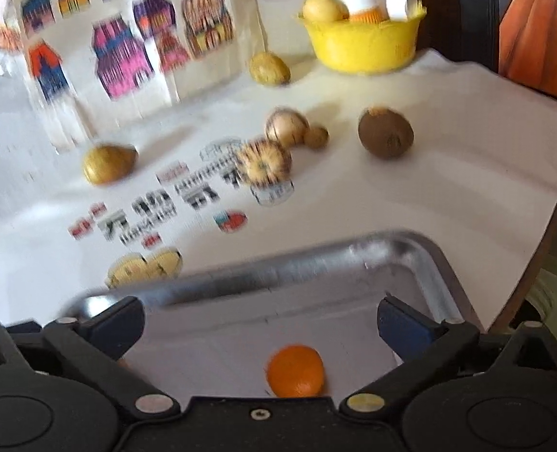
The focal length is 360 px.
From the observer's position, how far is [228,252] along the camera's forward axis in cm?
30.7

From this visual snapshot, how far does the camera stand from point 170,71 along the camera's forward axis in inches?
18.53

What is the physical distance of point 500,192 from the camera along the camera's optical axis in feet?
0.960

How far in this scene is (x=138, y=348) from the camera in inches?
9.64

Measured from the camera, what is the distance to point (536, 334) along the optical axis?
7.4 cm

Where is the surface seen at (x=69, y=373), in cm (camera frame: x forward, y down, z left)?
(6.6, 3.3, 4.6)

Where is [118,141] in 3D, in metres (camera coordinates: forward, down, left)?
(0.476, -0.121, 0.230)

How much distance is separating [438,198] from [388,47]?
0.289 m

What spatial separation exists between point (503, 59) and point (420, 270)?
2.241 feet

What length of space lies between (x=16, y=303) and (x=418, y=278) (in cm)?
37.7

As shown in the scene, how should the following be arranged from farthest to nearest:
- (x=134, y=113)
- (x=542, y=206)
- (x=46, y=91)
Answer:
(x=134, y=113), (x=46, y=91), (x=542, y=206)

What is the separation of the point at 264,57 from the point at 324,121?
0.589 ft

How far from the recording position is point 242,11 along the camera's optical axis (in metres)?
0.497

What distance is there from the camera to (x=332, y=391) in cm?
20.1

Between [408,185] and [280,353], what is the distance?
0.208 metres

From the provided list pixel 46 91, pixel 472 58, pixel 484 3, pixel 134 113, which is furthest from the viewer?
pixel 472 58

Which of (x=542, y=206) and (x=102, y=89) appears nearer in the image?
(x=542, y=206)

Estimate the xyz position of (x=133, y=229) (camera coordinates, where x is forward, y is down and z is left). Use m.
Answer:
(0.353, 0.004, 0.149)

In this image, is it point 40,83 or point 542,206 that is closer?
point 542,206

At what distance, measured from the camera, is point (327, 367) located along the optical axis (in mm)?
213

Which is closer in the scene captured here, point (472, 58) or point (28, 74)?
point (28, 74)

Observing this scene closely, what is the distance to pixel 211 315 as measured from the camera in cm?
25.7

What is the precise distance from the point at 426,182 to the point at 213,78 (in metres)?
0.364
